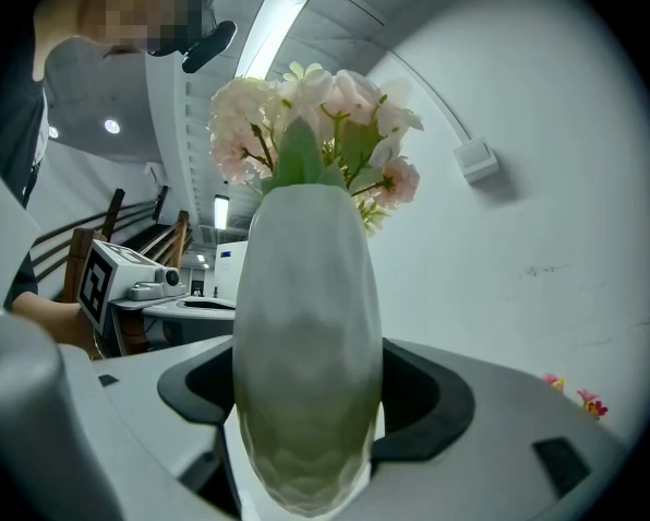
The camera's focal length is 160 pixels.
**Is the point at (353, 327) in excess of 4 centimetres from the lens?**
yep

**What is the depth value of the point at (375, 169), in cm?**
Its depth is about 9.2 centimetres.

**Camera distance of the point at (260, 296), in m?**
Somewhere near 0.066 metres.

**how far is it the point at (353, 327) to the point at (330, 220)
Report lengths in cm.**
That's roughly 4.7 centimetres.

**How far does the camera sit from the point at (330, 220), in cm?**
The depth is 7.1 centimetres.

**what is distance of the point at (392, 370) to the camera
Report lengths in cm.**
Somewhere near 7.6 centimetres.

